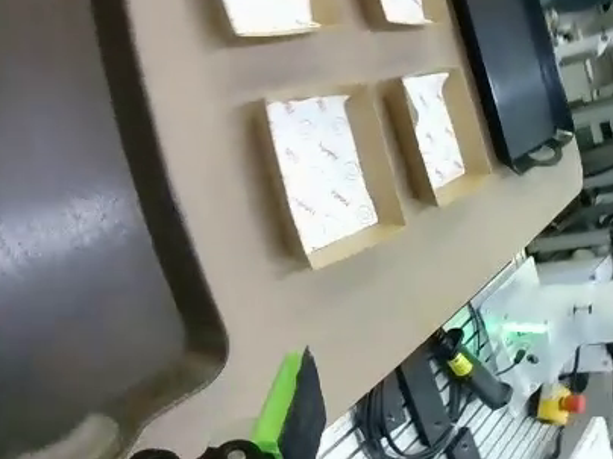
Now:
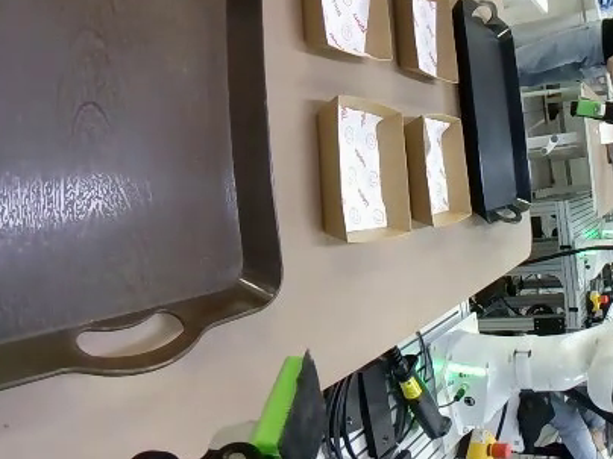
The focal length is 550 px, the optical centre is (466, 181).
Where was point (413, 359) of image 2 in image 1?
[458, 334]
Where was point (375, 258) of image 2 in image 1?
[370, 262]
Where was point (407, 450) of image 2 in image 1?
[466, 427]
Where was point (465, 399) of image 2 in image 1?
[527, 358]
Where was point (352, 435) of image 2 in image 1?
[397, 430]
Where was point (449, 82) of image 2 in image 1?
[440, 22]
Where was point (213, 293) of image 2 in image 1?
[150, 377]
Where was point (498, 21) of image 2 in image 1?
out of view
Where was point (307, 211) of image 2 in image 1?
[259, 241]
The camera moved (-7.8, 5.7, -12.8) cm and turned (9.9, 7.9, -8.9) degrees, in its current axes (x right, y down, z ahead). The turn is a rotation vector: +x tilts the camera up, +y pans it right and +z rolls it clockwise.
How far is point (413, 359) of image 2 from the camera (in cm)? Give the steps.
In image 1: (458, 334)
Lens distortion: too large to triangulate
Depth by eye ≈ 92.0 cm
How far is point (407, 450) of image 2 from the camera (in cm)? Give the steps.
In image 1: (466, 427)
Lens distortion: too large to triangulate
Depth by eye ≈ 87.6 cm
